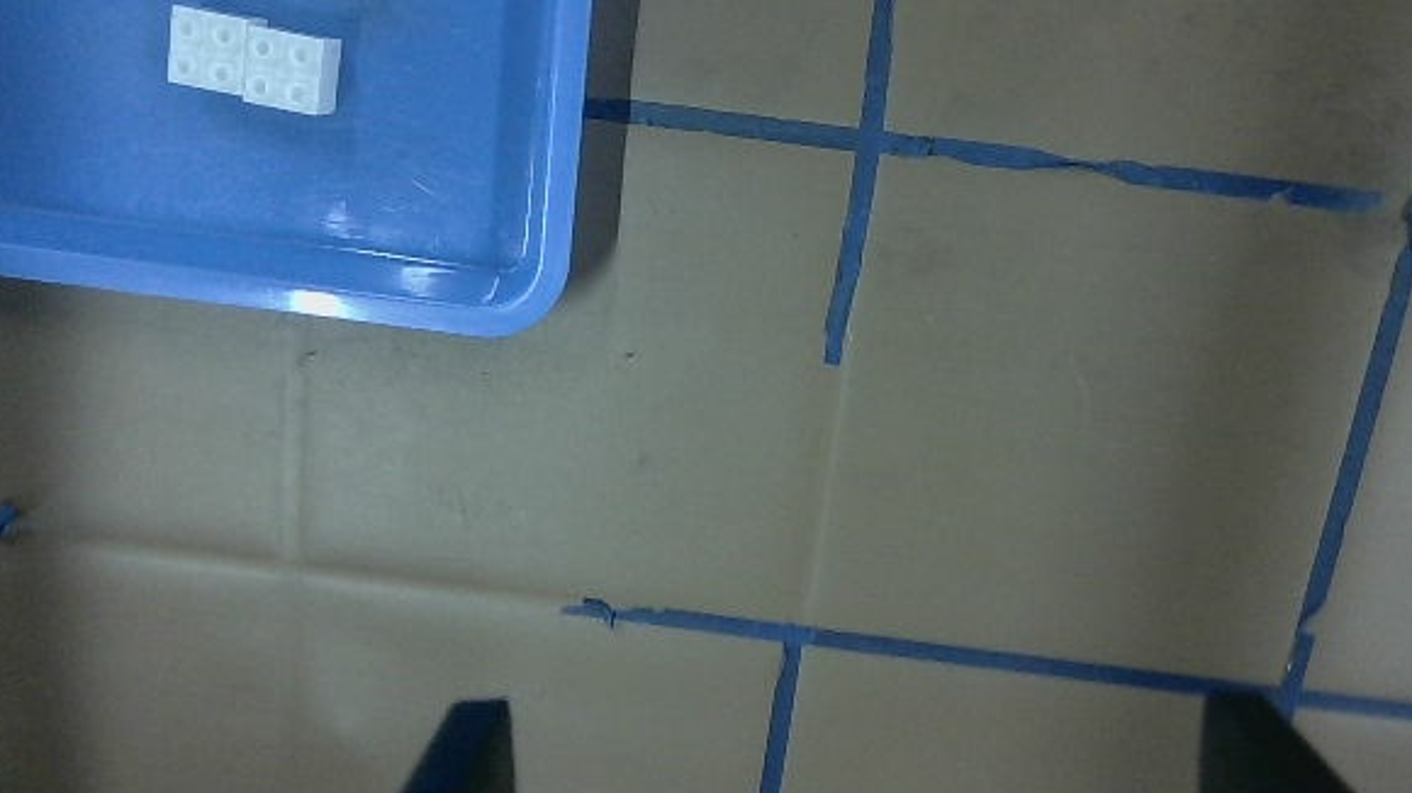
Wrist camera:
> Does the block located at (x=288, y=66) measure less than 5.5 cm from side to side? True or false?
true
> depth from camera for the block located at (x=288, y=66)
roughly 47.3 cm
